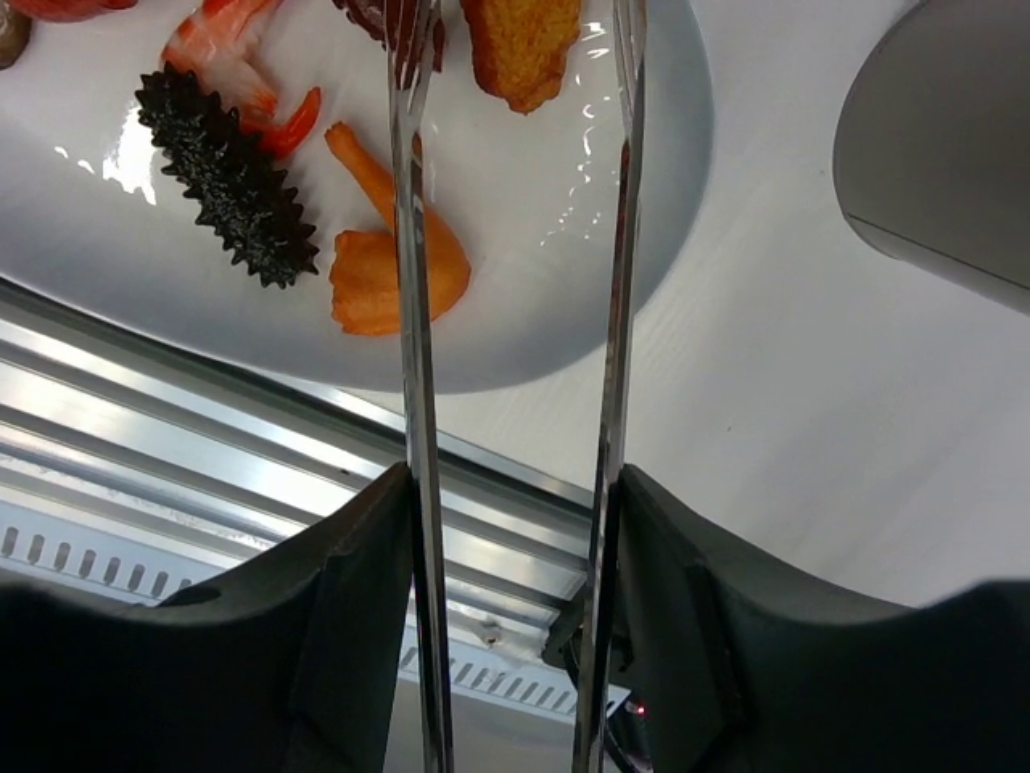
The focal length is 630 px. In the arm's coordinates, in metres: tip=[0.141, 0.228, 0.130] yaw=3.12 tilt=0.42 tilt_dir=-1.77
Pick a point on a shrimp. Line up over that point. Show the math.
Shrimp: pixel (213, 44)
Going straight down, the gripper lands at: (496, 328)
Gap right in the picture ≈ -0.083 m
Gap up in the picture ≈ 0.096 m
Picture right, in the arm's axes = (cos(yaw), sin(yaw)) = (cos(3.12), sin(3.12)) = (-1.000, 0.022)
Picture up, in the arm's axes = (-sin(yaw), cos(yaw)) = (-0.022, -1.000)
Move = gap right × picture right + gap up × picture up = -0.083 × (-1.000, 0.022) + 0.096 × (-0.022, -1.000) = (0.081, -0.098) m
Goal = tip + move = (0.141, 0.228) + (0.081, -0.098) = (0.222, 0.130) m
Distance to move = √(0.081² + (-0.098)²) = 0.127 m
Lined up to begin with (within 0.02 m)? 0.127 ≥ 0.02, so no
